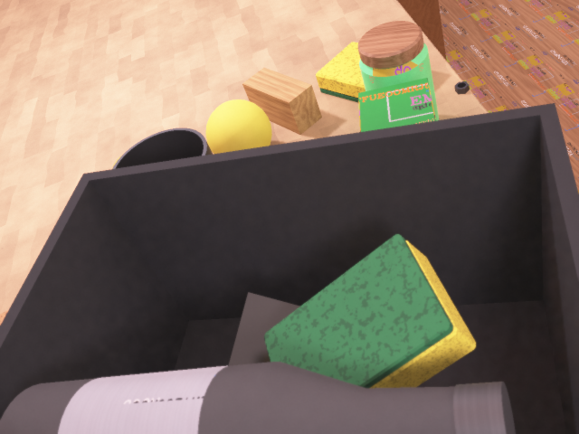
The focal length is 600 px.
How far away from the viewer does the block @ (283, 99) sit? A rough figure will do. about 0.64 m
Which is farther away in this picture, the ball @ (238, 127) or the sponge @ (376, 324)? the ball
Is point (526, 189) or is point (30, 30) the farther one from the camera? point (30, 30)
which is deeper point (390, 407) or point (402, 379) point (402, 379)
